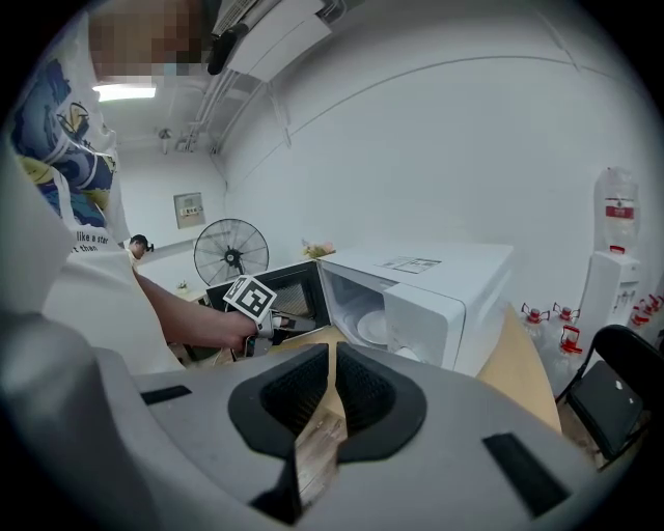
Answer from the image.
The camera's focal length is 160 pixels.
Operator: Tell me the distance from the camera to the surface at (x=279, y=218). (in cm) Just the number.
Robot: 163.3
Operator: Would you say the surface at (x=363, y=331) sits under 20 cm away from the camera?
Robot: Nope.
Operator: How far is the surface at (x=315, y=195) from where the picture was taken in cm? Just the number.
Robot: 129.6
